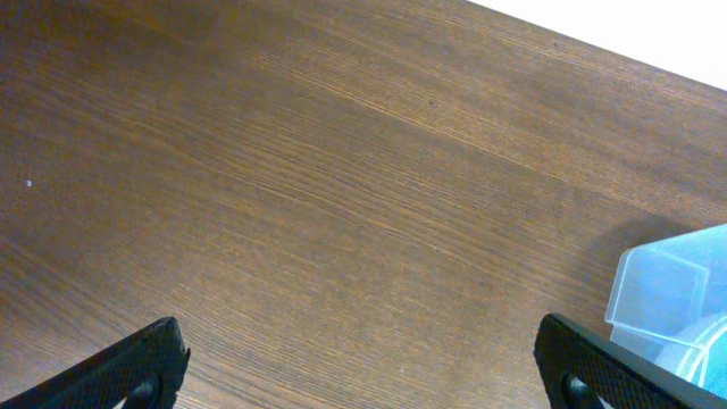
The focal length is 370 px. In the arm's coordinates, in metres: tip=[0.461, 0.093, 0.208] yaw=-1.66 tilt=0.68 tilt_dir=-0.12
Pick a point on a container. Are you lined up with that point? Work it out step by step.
Container: at (667, 302)
Where the gripper would land, going straight down: (356, 305)
Error right in the image ≈ 0.260 m
Error up in the image ≈ 0.003 m
Image right, in the arm's axes = (cos(yaw), sin(yaw)) = (cos(-1.66), sin(-1.66)) = (-0.089, -0.996)
Image up, in the arm's axes = (-sin(yaw), cos(yaw)) = (0.996, -0.089)
Move = error right * image right + error up * image up = 0.260 * (-0.089, -0.996) + 0.003 * (0.996, -0.089) = (-0.020, -0.259) m
New position = tip + move = (0.461, 0.093) + (-0.020, -0.259) = (0.441, -0.166) m
Length of the move = sqrt((-0.020)^2 + (-0.259)^2) = 0.260 m
Lined up (within 0.02 m)? 0.260 >= 0.02, so no
